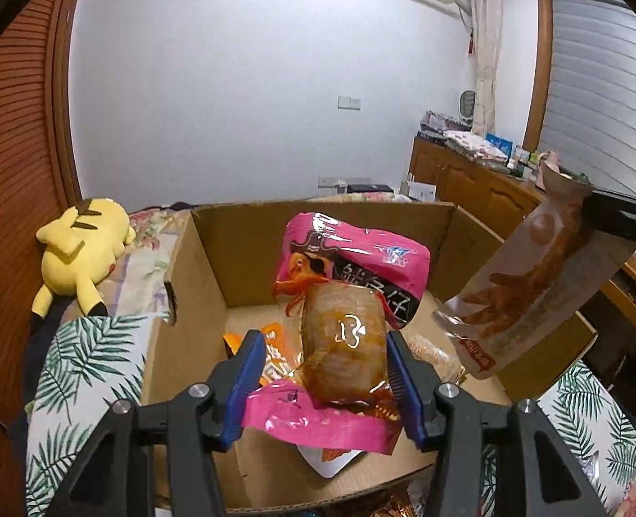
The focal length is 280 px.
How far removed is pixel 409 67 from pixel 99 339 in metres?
2.25

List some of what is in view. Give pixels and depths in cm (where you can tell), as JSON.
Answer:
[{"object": "pink snack pack", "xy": [342, 326], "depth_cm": 10.0}, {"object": "open cardboard box", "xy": [202, 299], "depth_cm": 22.2}, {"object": "yellow plush toy", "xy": [81, 249]}]

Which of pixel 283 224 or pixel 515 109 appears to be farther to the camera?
pixel 515 109

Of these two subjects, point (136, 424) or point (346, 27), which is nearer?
point (136, 424)

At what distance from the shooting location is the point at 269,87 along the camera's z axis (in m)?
1.51

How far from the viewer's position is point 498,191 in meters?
1.29

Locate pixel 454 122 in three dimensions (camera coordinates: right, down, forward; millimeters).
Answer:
(987, -1002, 1664)

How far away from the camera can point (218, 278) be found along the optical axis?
281 mm

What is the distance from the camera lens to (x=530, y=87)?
116.7 centimetres

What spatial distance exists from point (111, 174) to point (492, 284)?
2116 millimetres

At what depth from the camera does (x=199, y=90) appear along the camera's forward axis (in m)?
1.38

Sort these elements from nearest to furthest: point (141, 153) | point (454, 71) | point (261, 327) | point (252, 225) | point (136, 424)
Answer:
point (136, 424) < point (252, 225) < point (261, 327) < point (141, 153) < point (454, 71)

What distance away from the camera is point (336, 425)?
0.08 metres

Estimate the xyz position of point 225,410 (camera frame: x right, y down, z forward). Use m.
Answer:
(-0.027, 0.043, 0.067)

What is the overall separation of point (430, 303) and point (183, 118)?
177.4 cm

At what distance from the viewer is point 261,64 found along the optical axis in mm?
1397

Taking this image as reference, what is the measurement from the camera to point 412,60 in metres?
1.58

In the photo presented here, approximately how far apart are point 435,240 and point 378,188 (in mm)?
1829
